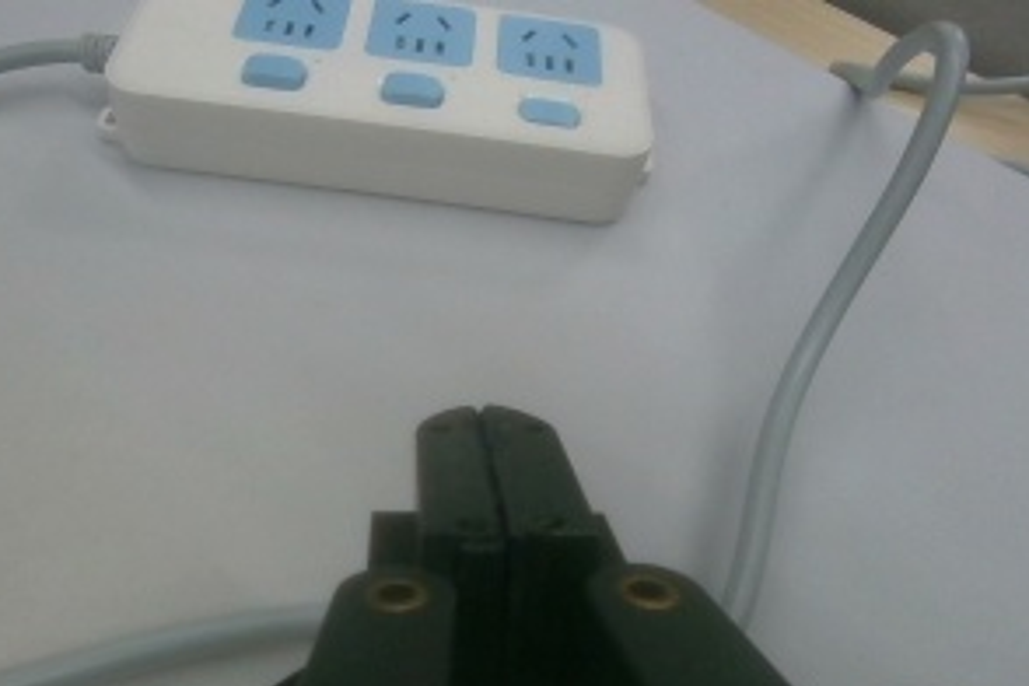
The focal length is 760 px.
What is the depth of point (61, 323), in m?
0.209
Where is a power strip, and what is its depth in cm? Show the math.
Pixel: (470, 106)
Edges: (111, 59), (649, 129)
Apparent size = √((649 − 111)² + (129 − 59)²) = 543 px
Real size ≈ 16.3 cm
Distance from the camera = focal length × real size ÷ apparent size = 760 × 16.3 ÷ 543 = 22.8 cm
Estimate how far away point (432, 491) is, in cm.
8.8
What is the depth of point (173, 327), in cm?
21.2
